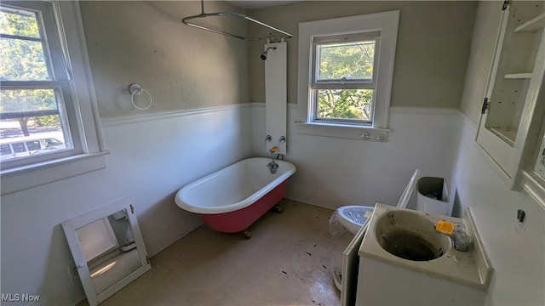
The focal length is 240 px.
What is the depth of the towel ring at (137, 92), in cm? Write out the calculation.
Edges: (139, 84), (139, 110)
Actual size ≈ 19.3 cm
Size in pixels = 110 - 84 = 26 px
Depth = focal length * actual size / size in pixels = 240 * 19.3 / 26 = 178.2 cm
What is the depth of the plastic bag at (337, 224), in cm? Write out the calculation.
Edges: (331, 215), (340, 236)
Actual size ≈ 21.5 cm
Size in pixels = sqrt((340 - 331)^2 + (236 - 215)^2) = 23 px
Depth = focal length * actual size / size in pixels = 240 * 21.5 / 23 = 224.3 cm
